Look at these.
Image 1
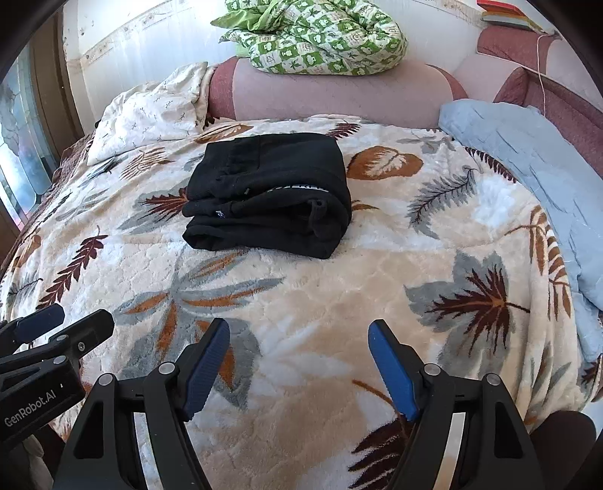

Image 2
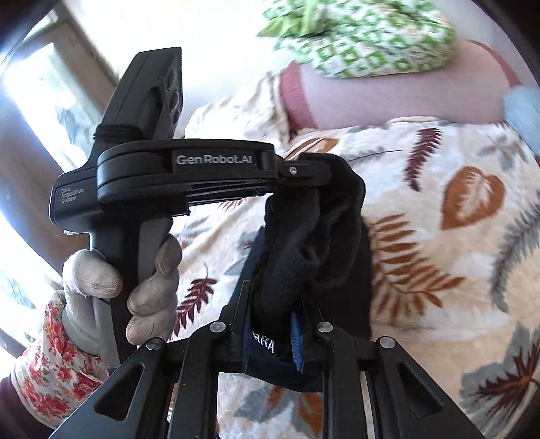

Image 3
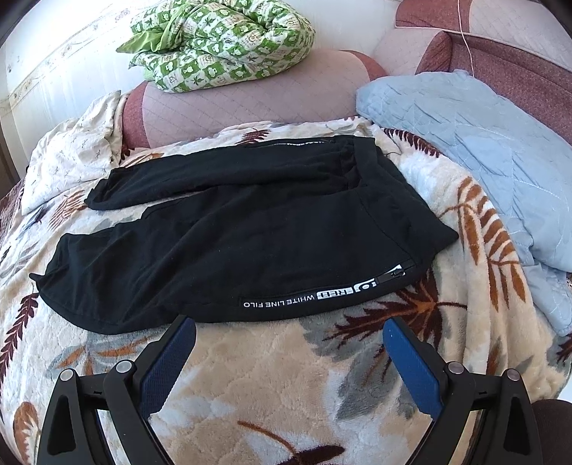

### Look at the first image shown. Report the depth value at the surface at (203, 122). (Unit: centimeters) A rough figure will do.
50 centimeters.

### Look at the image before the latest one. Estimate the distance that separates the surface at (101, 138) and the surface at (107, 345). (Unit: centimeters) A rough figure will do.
13 centimeters.

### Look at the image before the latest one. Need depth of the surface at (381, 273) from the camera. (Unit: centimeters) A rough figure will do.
21 centimeters.

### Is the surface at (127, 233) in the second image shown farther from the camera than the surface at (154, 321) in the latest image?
No.

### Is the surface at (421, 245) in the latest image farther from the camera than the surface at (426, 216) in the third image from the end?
No.

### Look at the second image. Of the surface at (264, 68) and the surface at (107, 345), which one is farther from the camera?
The surface at (264, 68).

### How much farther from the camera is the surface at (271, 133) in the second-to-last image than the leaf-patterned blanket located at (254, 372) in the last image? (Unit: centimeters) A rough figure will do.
37 centimeters.

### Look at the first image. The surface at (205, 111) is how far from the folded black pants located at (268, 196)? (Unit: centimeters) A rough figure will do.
52 centimeters.

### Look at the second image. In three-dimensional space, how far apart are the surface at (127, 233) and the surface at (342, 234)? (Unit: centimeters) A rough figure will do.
13 centimeters.

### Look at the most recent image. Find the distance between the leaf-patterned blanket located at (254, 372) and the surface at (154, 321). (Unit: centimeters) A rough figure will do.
9 centimeters.

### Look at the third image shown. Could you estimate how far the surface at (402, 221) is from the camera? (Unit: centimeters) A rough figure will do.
22 centimeters.

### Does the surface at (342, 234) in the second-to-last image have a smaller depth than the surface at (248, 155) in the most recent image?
Yes.

